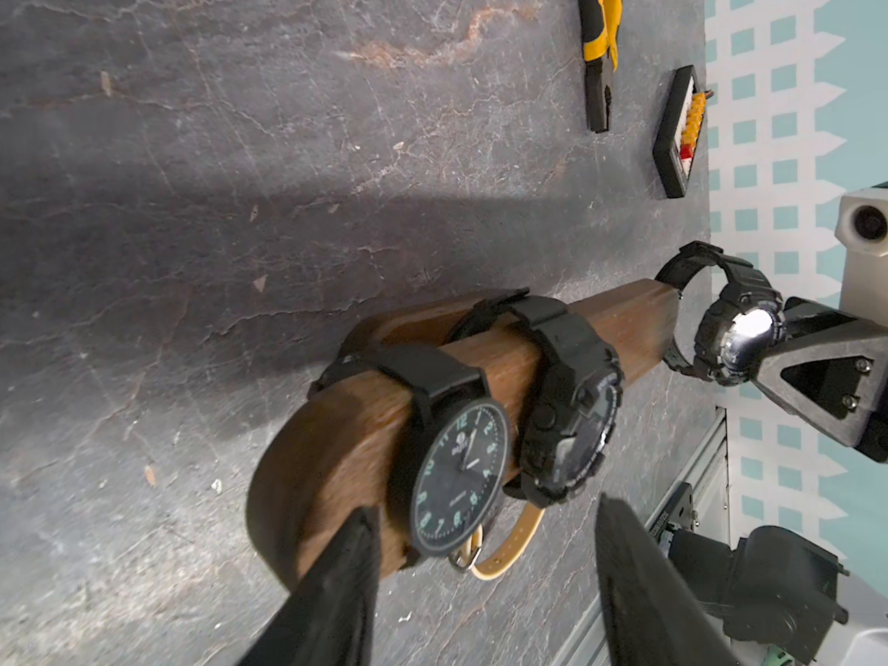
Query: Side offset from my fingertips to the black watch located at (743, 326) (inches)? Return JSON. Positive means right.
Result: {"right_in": 5.7}
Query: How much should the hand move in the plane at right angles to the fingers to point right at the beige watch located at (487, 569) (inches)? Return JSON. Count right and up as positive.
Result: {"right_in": 0.0, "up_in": -6.4}
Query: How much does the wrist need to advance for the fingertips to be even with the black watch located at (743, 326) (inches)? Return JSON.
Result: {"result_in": 6.1}
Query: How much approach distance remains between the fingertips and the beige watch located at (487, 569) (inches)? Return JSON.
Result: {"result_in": 3.7}
